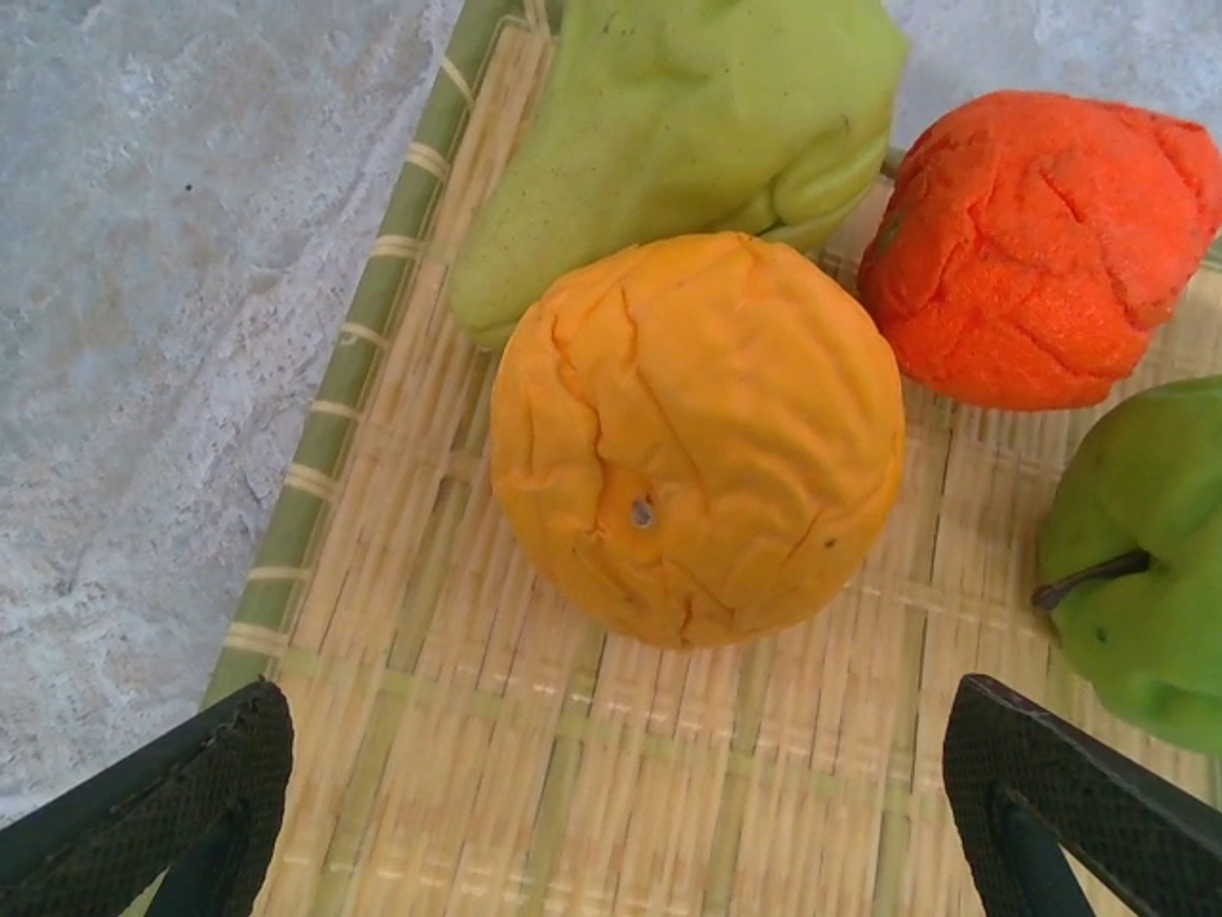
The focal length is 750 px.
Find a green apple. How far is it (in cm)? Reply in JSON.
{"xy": [1156, 554], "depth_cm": 12.3}
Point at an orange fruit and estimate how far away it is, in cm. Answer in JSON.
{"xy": [697, 436], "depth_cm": 9.7}
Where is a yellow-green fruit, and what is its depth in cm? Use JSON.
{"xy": [669, 134], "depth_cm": 11.6}
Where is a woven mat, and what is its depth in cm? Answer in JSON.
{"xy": [459, 765], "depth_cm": 13.5}
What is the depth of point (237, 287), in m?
0.16
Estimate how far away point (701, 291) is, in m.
0.10
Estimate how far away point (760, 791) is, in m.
0.15
